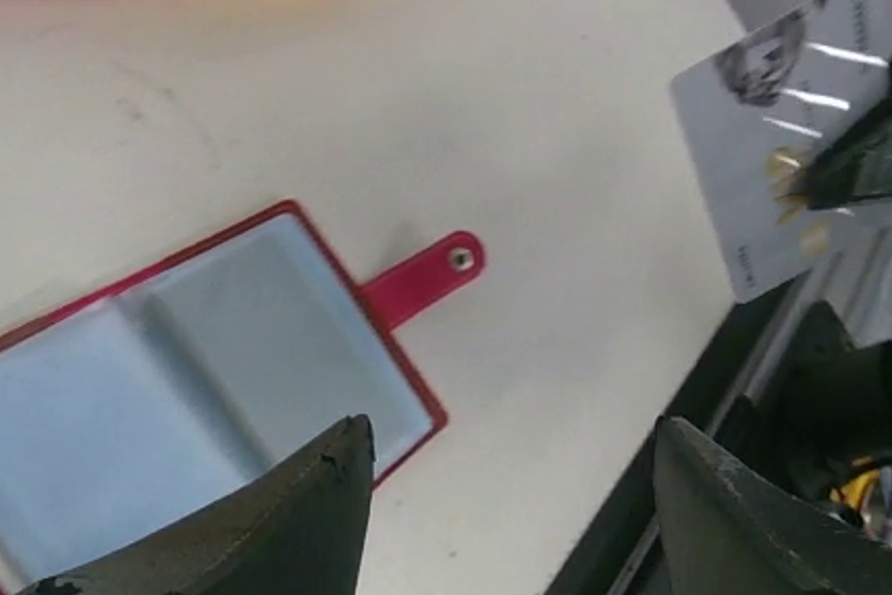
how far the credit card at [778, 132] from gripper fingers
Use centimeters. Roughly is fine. Approximately 11 cm
